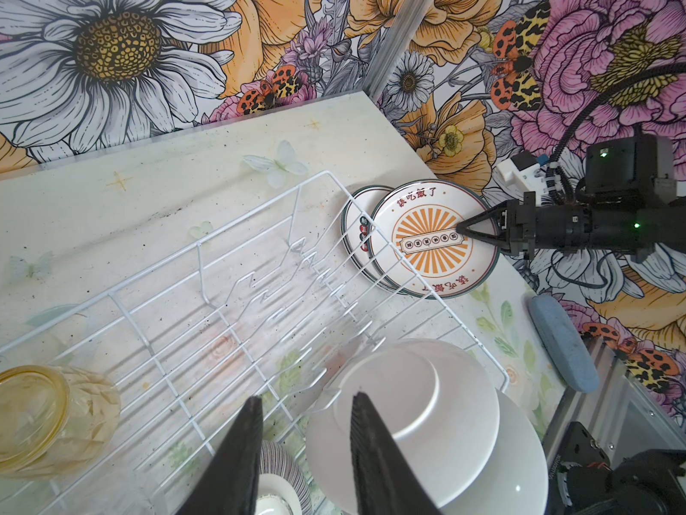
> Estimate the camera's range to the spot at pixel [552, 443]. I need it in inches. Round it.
20 in
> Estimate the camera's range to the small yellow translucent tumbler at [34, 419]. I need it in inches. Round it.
7 in
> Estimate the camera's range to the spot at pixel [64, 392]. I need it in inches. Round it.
8 in
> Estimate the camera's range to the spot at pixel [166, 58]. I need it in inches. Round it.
15 in
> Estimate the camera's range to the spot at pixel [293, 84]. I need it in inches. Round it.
23 in
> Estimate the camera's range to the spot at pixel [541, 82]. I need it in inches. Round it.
22 in
